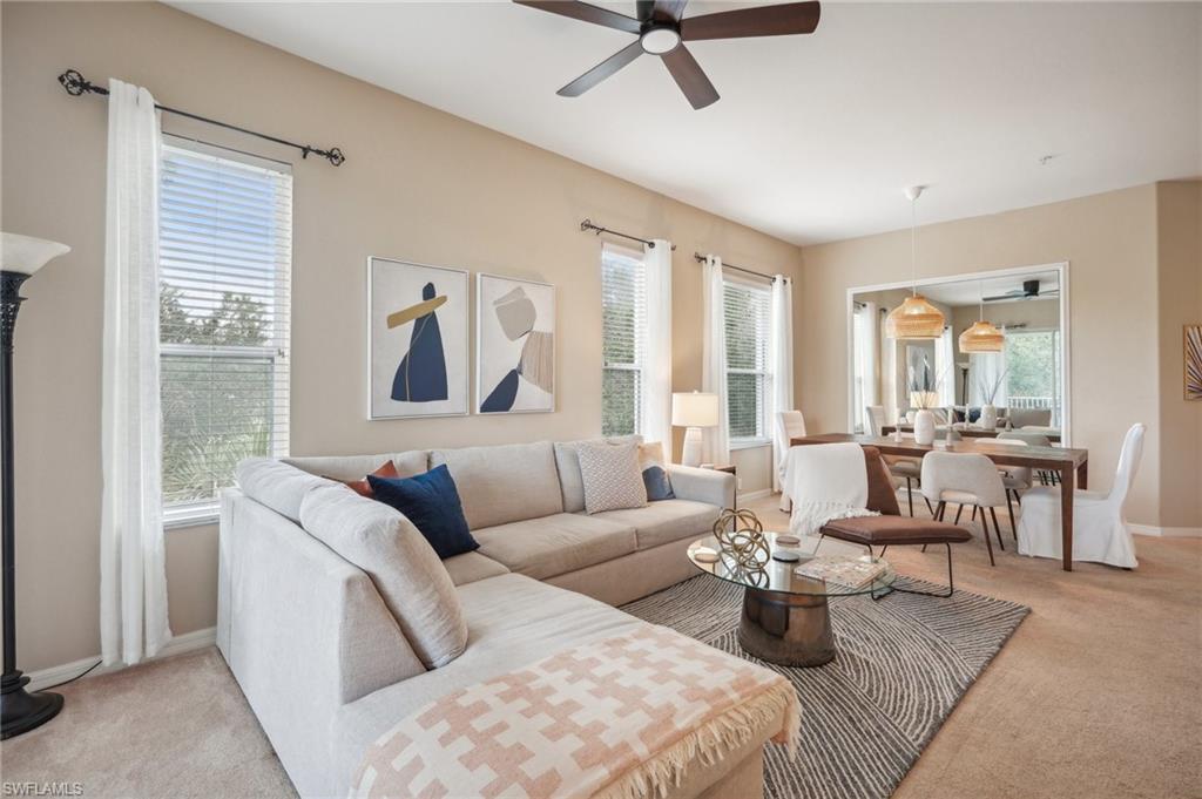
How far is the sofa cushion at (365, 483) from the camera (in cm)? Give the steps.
Edge pixels: (348, 487), (395, 464)
Actual size ≈ 23.3 cm
Size in pixels = √((395 − 348)² + (487 − 464)²) = 52 px
Focal length ≈ 550 px
Depth = focal length × actual size ÷ size in pixels = 550 × 23.3 ÷ 52 = 246.4 cm
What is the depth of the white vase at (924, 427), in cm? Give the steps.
Edge pixels: (925, 409), (923, 445)
Actual size ≈ 29.9 cm
Size in pixels = √((925 − 923)² + (445 − 409)²) = 36 px
Depth = focal length × actual size ÷ size in pixels = 550 × 29.9 ÷ 36 = 456.8 cm
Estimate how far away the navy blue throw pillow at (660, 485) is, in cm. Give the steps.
Edge pixels: (654, 464), (662, 501)
Actual size ≈ 25.5 cm
Size in pixels = √((662 − 654)² + (501 − 464)²) = 38 px
Depth = focal length × actual size ÷ size in pixels = 550 × 25.5 ÷ 38 = 369.1 cm
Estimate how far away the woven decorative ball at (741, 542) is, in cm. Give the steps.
Edge pixels: (742, 509), (742, 568)
Actual size ≈ 28.1 cm
Size in pixels = 568 − 509 = 59 px
Depth = focal length × actual size ÷ size in pixels = 550 × 28.1 ÷ 59 = 261.9 cm
